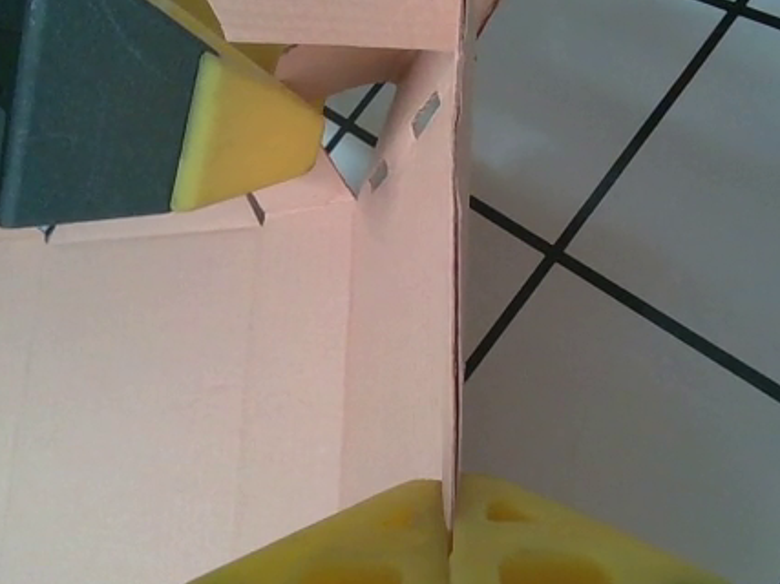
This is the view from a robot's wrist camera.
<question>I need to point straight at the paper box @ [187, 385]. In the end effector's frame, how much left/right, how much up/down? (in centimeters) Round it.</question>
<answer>8 cm to the left, then 7 cm down</answer>
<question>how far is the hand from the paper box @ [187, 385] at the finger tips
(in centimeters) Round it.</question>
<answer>around 16 cm</answer>
